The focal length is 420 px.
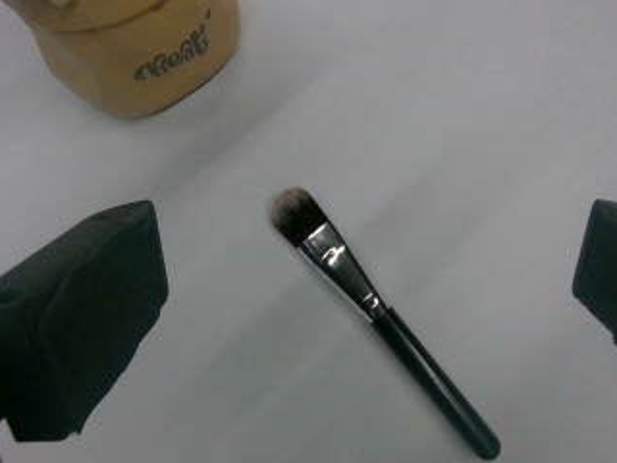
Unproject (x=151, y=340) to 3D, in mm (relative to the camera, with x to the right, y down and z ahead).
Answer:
(-66, 46, 183)

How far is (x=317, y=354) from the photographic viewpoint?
0.591ft

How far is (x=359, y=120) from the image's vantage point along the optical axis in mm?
200

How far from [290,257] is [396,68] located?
0.107m

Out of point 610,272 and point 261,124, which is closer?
point 610,272

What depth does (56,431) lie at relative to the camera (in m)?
0.059

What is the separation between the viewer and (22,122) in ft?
0.666

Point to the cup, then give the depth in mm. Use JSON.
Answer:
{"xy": [134, 49], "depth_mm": 157}

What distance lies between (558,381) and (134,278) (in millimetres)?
182

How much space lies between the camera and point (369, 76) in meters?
0.204

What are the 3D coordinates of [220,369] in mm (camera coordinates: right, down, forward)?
(-37, 58, 180)

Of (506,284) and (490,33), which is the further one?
(490,33)

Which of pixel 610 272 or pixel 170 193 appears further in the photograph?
pixel 170 193

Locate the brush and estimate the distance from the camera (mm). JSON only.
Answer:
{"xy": [376, 313], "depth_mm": 181}

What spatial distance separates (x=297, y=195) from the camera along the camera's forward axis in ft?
0.620

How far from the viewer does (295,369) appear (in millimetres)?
179

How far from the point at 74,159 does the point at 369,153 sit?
0.444ft

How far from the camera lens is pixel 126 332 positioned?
0.070 meters

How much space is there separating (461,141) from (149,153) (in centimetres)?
14.7
